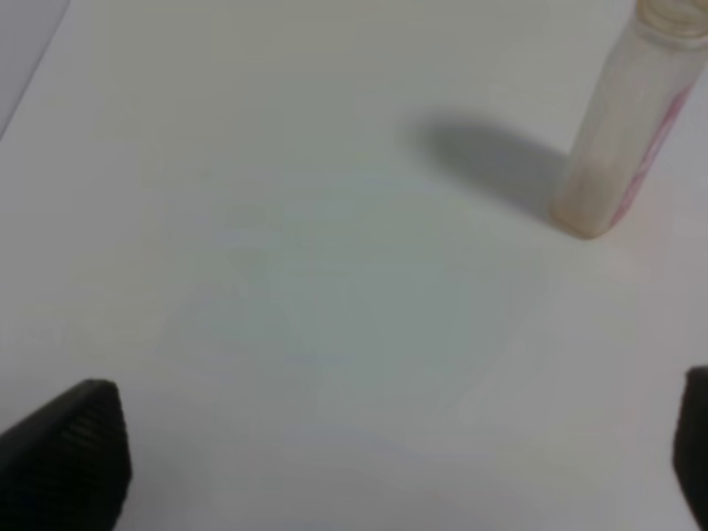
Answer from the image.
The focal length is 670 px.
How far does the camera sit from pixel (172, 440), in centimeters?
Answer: 31.2 cm.
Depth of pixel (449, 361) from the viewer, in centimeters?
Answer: 34.3 cm.
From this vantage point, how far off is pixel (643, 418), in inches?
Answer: 12.9 in.
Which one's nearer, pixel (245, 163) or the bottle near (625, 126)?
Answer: The bottle near (625, 126).
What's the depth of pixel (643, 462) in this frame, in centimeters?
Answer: 31.4 cm.
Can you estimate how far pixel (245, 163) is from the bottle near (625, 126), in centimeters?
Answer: 22.4 cm.
